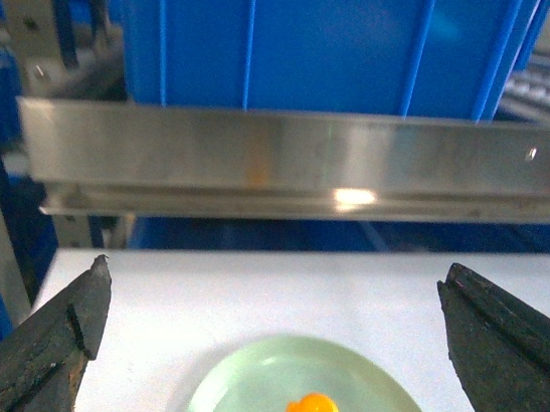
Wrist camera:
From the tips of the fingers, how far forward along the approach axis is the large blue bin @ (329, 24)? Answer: 0.261 m ahead.
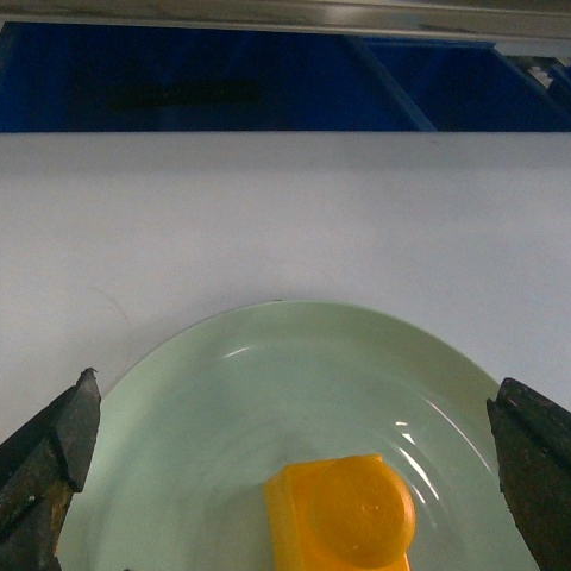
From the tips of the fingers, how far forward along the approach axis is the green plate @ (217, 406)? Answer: 0.059 m ahead.
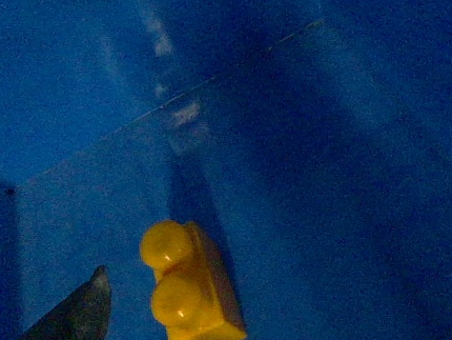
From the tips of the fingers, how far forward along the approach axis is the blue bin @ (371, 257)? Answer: 0.124 m ahead.
